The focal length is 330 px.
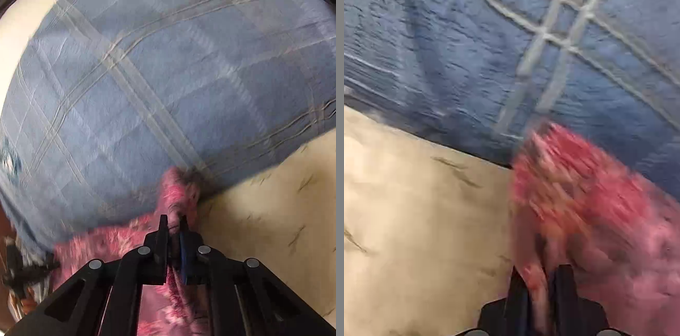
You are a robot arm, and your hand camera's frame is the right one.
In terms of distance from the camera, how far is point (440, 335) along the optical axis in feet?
0.358

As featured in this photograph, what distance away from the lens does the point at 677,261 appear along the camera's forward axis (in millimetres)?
128

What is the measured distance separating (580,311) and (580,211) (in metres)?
0.048

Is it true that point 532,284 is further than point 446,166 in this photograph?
No

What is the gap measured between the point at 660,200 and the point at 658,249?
2.4cm

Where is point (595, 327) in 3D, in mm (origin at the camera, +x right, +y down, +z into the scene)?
(22, 43, 79)

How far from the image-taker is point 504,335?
0.250 ft

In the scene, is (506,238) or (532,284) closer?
(532,284)

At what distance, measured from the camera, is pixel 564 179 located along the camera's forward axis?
0.127 meters

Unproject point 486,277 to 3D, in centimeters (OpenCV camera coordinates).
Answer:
(-1.1, 4.4, 12.6)

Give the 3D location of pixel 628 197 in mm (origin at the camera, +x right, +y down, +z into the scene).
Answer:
(49, 12, 131)

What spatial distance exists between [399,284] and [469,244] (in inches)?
1.30

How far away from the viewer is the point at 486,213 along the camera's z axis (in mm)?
139

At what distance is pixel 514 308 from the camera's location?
0.285 feet

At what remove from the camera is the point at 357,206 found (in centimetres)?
12.1

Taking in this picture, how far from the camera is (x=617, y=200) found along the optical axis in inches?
5.07

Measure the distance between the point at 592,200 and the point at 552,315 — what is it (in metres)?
0.049

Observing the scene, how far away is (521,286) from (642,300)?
5.6cm

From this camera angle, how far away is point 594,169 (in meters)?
0.130

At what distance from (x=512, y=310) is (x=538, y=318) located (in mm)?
17
